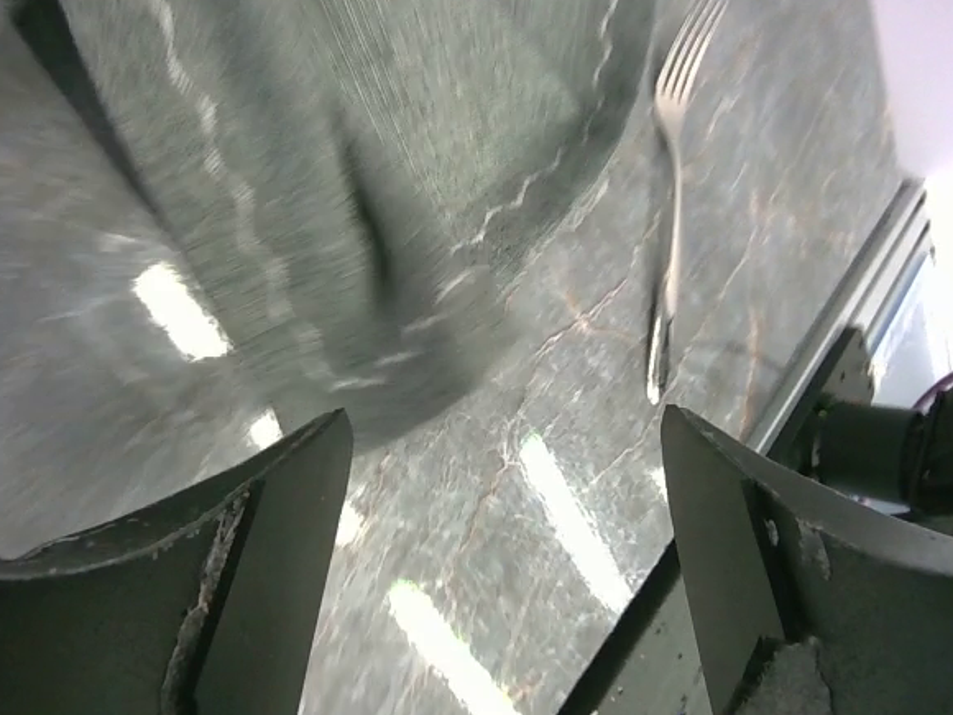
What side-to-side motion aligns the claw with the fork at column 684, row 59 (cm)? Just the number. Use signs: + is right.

8.9

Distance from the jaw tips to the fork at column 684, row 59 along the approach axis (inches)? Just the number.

9.4

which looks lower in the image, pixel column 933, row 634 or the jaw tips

pixel column 933, row 634

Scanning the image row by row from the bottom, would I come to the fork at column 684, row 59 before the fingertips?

no

